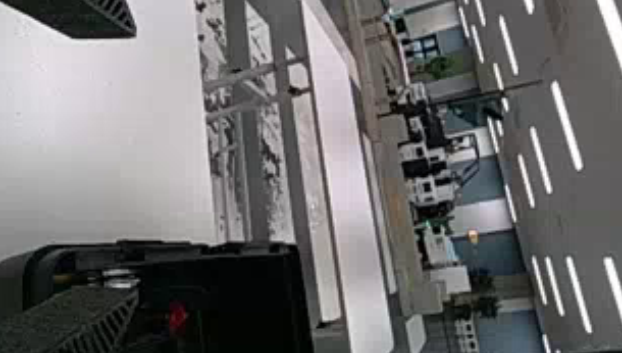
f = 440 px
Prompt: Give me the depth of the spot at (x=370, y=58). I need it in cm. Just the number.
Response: 685.6

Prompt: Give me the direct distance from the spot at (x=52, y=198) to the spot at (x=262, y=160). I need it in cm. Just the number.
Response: 231.1

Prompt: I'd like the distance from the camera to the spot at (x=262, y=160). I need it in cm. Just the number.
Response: 270.5

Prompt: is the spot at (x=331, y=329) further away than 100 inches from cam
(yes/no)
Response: no

